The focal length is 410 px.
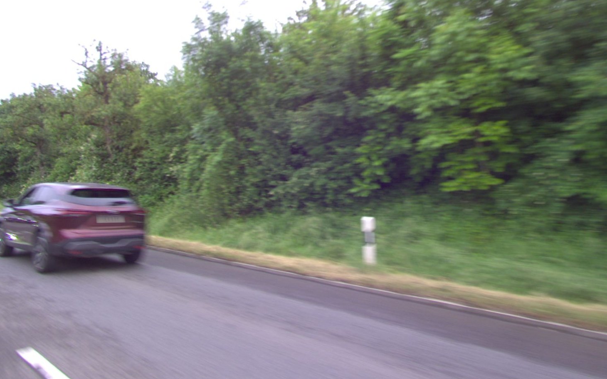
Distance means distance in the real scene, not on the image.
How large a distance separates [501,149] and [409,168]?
255 centimetres

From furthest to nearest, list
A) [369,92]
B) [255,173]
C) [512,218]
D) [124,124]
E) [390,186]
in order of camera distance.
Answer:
[124,124]
[255,173]
[390,186]
[369,92]
[512,218]

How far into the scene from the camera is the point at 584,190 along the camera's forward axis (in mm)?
8701

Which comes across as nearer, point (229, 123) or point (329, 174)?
point (329, 174)

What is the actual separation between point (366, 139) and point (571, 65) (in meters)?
5.17

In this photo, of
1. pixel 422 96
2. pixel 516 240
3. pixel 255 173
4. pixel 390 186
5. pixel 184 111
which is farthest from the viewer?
pixel 184 111

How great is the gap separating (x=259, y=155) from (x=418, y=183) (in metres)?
5.70

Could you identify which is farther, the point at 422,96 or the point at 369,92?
the point at 369,92

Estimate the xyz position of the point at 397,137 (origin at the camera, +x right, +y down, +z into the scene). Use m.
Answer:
(2.58, -1.38, 11.35)

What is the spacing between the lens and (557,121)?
9.20 meters

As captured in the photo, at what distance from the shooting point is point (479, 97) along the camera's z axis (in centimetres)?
1132

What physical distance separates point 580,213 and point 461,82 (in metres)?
3.78

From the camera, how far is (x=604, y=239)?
7.68 meters

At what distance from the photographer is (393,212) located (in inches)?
460

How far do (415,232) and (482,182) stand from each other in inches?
128

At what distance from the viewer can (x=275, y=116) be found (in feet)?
45.4

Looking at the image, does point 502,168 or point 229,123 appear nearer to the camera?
point 502,168

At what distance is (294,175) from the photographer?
1284cm

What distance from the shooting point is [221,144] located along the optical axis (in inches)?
559

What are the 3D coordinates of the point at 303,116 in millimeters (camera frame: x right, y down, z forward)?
(-6, -2285, 13228)

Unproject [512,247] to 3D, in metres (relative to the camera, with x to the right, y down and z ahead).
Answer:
(4.24, 1.14, 8.44)

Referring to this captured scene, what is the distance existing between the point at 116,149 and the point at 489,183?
18.3 metres

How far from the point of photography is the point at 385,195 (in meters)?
12.5
